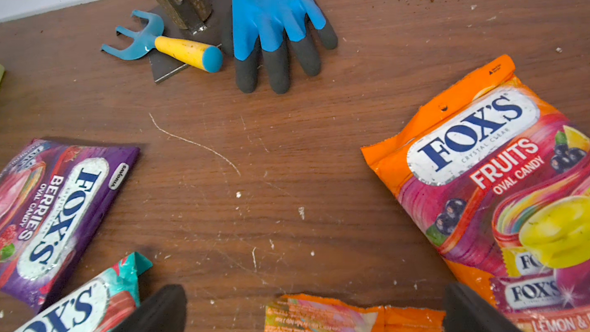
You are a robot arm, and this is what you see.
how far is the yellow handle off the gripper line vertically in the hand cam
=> up: 3.5 cm
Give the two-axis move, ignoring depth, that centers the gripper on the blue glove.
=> left: 3.4 cm and up: 7.5 cm
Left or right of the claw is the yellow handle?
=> left
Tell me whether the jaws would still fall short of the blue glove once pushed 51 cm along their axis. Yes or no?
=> no
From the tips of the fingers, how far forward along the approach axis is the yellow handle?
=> 23.1 cm
